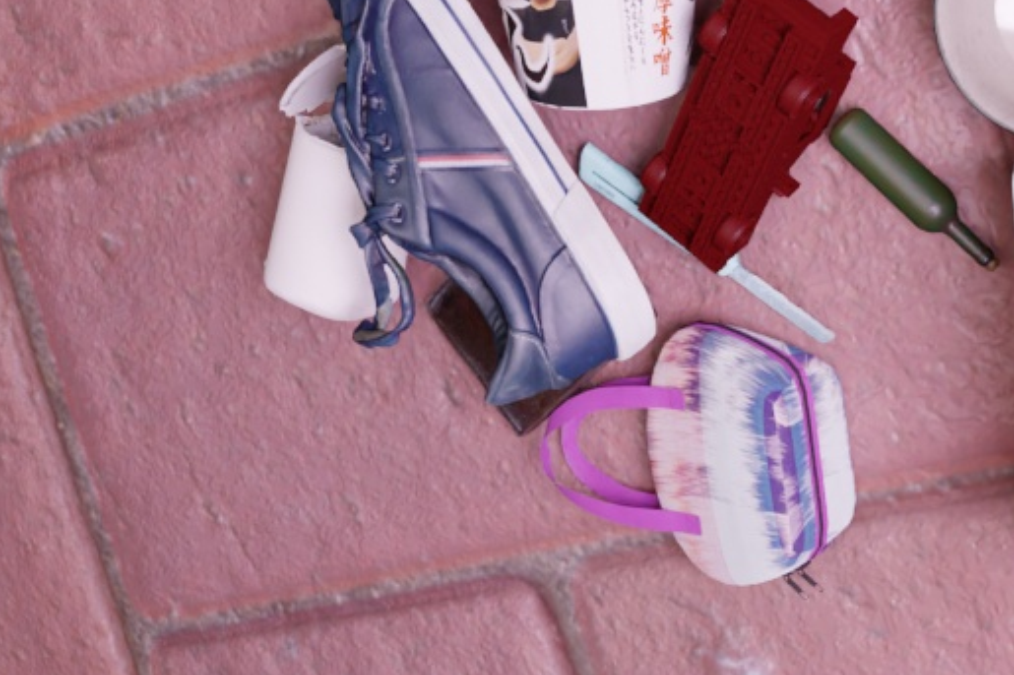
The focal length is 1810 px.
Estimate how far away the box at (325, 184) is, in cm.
100.6
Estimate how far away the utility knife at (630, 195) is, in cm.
95.3
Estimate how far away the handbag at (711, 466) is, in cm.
95.3
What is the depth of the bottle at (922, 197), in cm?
89.0
